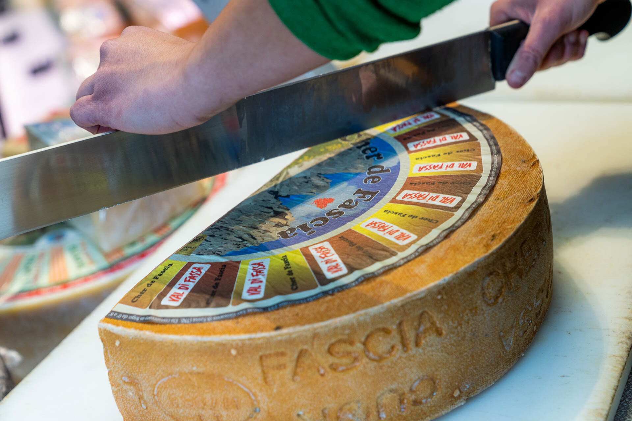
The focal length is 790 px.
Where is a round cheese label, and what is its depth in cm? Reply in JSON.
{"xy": [329, 221], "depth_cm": 51.4}
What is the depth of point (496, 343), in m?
0.457
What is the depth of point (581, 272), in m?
0.548
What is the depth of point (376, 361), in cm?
42.6
